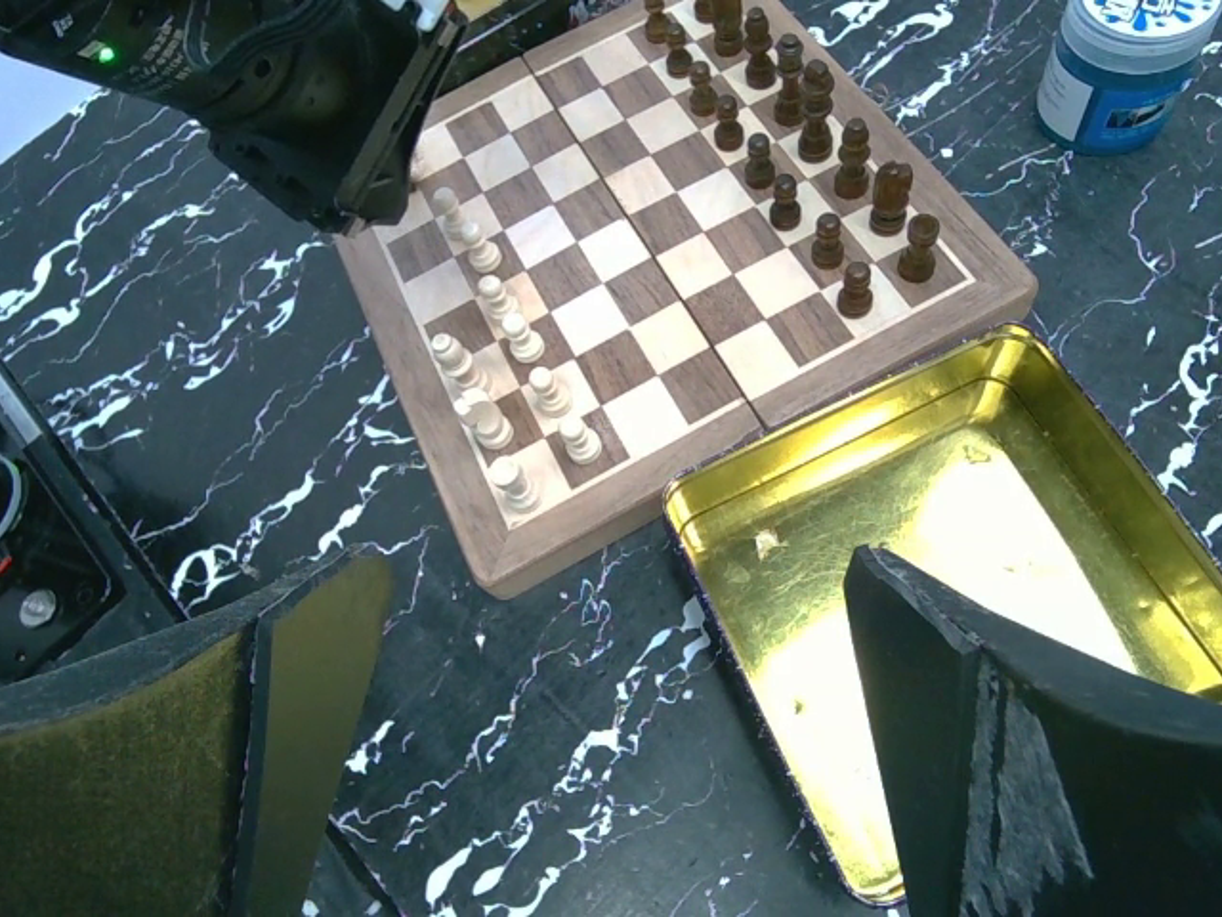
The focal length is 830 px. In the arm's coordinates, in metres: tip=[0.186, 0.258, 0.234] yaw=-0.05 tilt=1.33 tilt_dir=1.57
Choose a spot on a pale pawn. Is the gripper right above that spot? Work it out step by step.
Pale pawn: pixel (520, 495)
Spot straight below the gripper: (731, 733)
Offset right in the picture ≈ -0.082 m
Offset up in the picture ≈ 0.097 m
Picture right, in the arm's axes = (cos(yaw), sin(yaw)) = (cos(-0.05), sin(-0.05)) = (0.999, -0.050)
Picture up, in the arm's axes = (-sin(yaw), cos(yaw)) = (0.050, 0.999)
Move = offset right × picture right + offset up × picture up = -0.082 × (0.999, -0.050) + 0.097 × (0.050, 0.999) = (-0.077, 0.101) m
Goal = tip + move = (0.186, 0.258) + (-0.077, 0.101) = (0.109, 0.359) m
Length of the move = √((-0.077)² + 0.101²) = 0.127 m
Lined up (within 0.02 m)? 0.127 ≥ 0.02, so no
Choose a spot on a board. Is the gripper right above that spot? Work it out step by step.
Board: pixel (678, 297)
Spot straight below the gripper: (731, 733)
Offset right in the picture ≈ -0.011 m
Offset up in the picture ≈ 0.200 m
Picture right, in the arm's axes = (cos(yaw), sin(yaw)) = (cos(-0.05), sin(-0.05)) = (0.999, -0.050)
Picture up, in the arm's axes = (-sin(yaw), cos(yaw)) = (0.050, 0.999)
Move = offset right × picture right + offset up × picture up = -0.011 × (0.999, -0.050) + 0.200 × (0.050, 0.999) = (-0.001, 0.200) m
Goal = tip + move = (0.186, 0.258) + (-0.001, 0.200) = (0.185, 0.458) m
Length of the move = √((-0.001)² + 0.200²) = 0.200 m
Lined up (within 0.02 m)? 0.200 ≥ 0.02, so no
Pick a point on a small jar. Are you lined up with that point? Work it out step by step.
Small jar: pixel (1127, 46)
Spot straight below the gripper: (731, 733)
Offset right in the picture ≈ 0.201 m
Offset up in the picture ≈ 0.278 m
Picture right, in the arm's axes = (cos(yaw), sin(yaw)) = (cos(-0.05), sin(-0.05)) = (0.999, -0.050)
Picture up, in the arm's axes = (-sin(yaw), cos(yaw)) = (0.050, 0.999)
Move = offset right × picture right + offset up × picture up = 0.201 × (0.999, -0.050) + 0.278 × (0.050, 0.999) = (0.215, 0.268) m
Goal = tip + move = (0.186, 0.258) + (0.215, 0.268) = (0.401, 0.526) m
Length of the move = √(0.215² + 0.268²) = 0.344 m
Lined up (within 0.02 m)? 0.344 ≥ 0.02, so no
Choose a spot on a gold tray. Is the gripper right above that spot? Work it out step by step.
Gold tray: pixel (965, 467)
Spot straight below the gripper: (731, 733)
Offset right in the picture ≈ 0.111 m
Offset up in the picture ≈ 0.108 m
Picture right, in the arm's axes = (cos(yaw), sin(yaw)) = (cos(-0.05), sin(-0.05)) = (0.999, -0.050)
Picture up, in the arm's axes = (-sin(yaw), cos(yaw)) = (0.050, 0.999)
Move = offset right × picture right + offset up × picture up = 0.111 × (0.999, -0.050) + 0.108 × (0.050, 0.999) = (0.116, 0.102) m
Goal = tip + move = (0.186, 0.258) + (0.116, 0.102) = (0.302, 0.360) m
Length of the move = √(0.116² + 0.102²) = 0.154 m
Lined up (within 0.02 m)? 0.154 ≥ 0.02, so no
